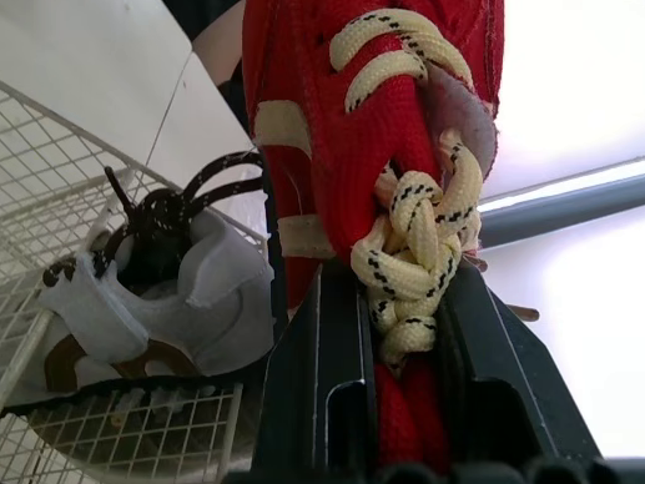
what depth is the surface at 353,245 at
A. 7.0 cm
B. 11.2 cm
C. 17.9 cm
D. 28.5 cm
A
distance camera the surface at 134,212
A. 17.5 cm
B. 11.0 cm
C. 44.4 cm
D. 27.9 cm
A
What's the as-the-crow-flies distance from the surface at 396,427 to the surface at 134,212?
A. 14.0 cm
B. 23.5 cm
A
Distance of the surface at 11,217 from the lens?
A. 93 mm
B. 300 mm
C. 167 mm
B
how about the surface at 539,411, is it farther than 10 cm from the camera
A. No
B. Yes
A
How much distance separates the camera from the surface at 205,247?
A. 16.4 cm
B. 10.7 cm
A
